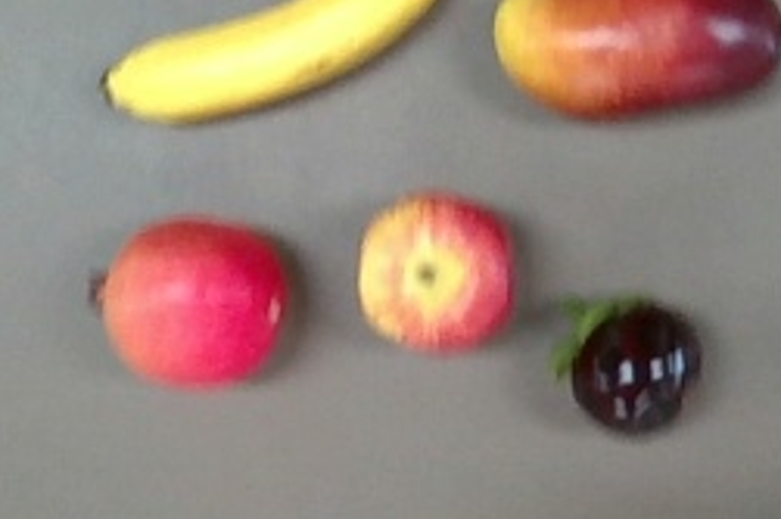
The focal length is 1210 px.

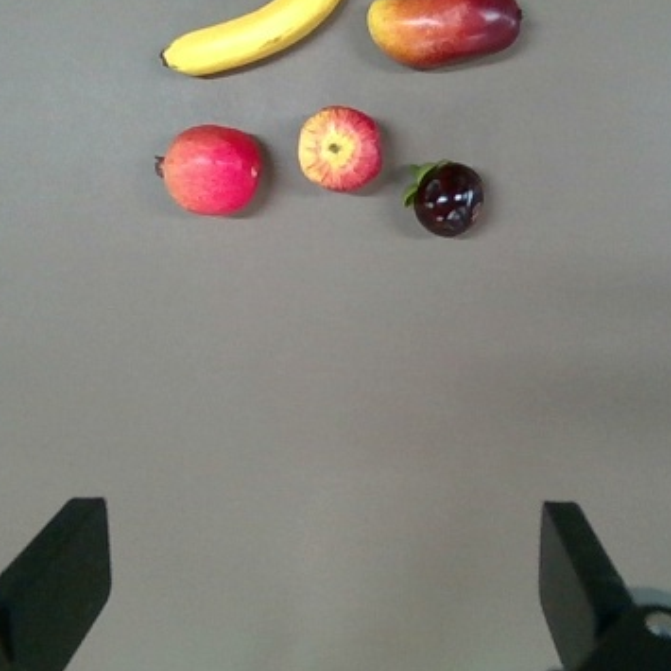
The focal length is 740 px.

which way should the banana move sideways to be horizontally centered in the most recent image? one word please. Right.
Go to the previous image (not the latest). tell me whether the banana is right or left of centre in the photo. Left.
